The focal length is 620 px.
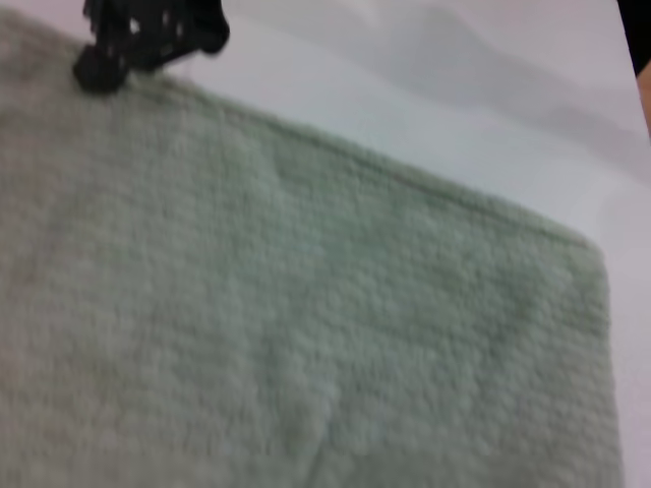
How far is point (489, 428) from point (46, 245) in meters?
0.201

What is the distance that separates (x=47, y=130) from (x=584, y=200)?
0.994 feet

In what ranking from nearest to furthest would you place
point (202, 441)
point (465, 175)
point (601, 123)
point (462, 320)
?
1. point (202, 441)
2. point (462, 320)
3. point (465, 175)
4. point (601, 123)

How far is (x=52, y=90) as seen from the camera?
0.986 ft

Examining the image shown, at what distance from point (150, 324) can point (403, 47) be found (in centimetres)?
27.4

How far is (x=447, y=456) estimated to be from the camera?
0.256 metres

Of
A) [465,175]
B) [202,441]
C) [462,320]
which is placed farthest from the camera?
[465,175]

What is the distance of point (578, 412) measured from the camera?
29.1cm

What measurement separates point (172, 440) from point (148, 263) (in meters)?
0.076

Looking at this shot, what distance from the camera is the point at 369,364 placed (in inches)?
10.47

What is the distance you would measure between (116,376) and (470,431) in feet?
0.482

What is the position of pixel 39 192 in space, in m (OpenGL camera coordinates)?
(-0.119, 0.023, -0.267)

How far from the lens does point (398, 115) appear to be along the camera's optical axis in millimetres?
379

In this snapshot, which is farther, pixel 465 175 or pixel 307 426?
pixel 465 175

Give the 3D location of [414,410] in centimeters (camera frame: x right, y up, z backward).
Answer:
(4.0, -6.9, -26.1)

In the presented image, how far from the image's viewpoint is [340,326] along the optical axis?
273 mm

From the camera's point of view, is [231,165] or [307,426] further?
[231,165]

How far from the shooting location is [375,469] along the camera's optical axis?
0.800 feet

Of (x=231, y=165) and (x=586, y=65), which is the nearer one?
(x=231, y=165)

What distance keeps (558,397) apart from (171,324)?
18.1 cm

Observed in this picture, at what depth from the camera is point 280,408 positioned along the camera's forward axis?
24.4 cm

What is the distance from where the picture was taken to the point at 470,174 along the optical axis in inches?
14.36

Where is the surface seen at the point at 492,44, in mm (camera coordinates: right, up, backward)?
(128, 150, -462)
